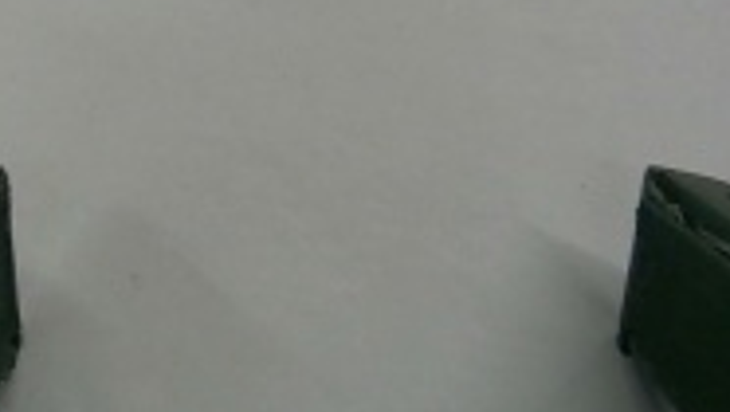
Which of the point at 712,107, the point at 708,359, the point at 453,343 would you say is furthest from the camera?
the point at 712,107

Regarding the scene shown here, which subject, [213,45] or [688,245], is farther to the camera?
[213,45]

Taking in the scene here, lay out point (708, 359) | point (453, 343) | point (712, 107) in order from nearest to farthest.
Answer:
point (708, 359) < point (453, 343) < point (712, 107)

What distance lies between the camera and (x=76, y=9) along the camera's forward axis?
12.4cm

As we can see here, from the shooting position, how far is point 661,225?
8.8 cm

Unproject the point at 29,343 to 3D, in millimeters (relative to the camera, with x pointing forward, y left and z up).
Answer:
(101, 41, -17)

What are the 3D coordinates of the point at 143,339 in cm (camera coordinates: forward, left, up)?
(10.3, 2.8, -1.6)

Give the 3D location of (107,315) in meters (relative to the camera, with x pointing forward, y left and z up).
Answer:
(0.104, 0.032, -0.014)

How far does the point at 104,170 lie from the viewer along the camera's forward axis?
0.113 metres

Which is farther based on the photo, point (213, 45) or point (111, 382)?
point (213, 45)

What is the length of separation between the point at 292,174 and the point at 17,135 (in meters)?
0.039

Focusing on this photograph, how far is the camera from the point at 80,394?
0.324ft

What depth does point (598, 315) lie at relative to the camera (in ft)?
0.371

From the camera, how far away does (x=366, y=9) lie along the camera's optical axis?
13.1 centimetres

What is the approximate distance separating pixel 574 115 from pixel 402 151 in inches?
1.02

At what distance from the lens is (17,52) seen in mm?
119

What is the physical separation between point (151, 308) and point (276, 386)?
18mm

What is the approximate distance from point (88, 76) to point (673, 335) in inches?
3.24

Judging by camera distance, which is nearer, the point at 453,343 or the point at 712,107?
the point at 453,343

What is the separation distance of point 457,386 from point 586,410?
16 mm

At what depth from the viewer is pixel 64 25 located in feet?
0.402

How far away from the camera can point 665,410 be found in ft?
0.358

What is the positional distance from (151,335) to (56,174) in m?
0.027
